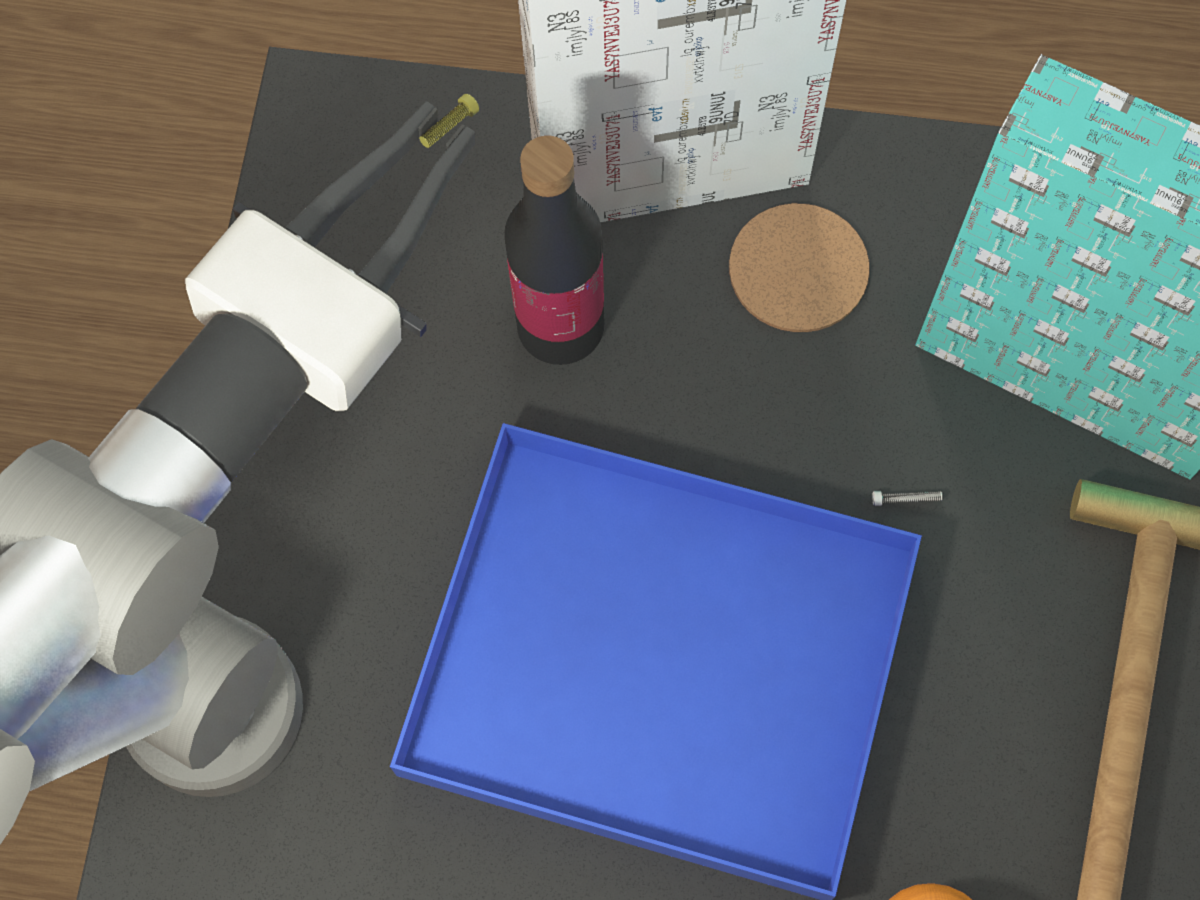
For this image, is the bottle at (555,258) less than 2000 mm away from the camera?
Yes
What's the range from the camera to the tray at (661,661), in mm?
About 1140 mm
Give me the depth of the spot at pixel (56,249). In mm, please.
About 1987 mm
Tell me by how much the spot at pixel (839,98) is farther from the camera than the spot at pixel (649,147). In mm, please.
About 877 mm
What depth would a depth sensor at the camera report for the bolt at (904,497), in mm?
About 1171 mm
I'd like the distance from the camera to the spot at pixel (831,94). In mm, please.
About 2041 mm
